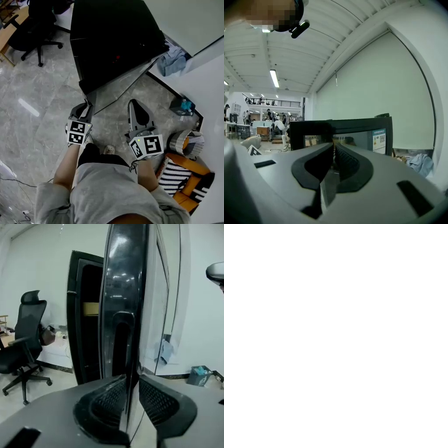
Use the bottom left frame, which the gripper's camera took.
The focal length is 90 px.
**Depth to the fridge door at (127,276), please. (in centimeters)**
8.3 cm.

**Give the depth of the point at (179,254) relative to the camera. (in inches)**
27.9 in.

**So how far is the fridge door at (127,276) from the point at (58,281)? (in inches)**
56.3 in.

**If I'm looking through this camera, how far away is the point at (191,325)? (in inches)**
31.1 in.

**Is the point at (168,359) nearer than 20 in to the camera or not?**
No.

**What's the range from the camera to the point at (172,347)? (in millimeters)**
1048 mm.

